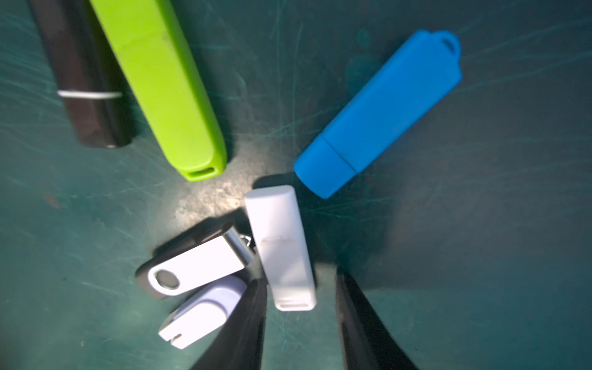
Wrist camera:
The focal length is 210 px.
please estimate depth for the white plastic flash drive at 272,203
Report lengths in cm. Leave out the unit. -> 7.7
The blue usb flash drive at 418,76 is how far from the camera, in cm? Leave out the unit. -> 5.7
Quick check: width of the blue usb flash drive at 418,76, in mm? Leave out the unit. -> 17
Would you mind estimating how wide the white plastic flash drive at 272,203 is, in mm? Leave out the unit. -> 20
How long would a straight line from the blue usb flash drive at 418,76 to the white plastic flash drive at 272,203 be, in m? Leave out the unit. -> 0.058
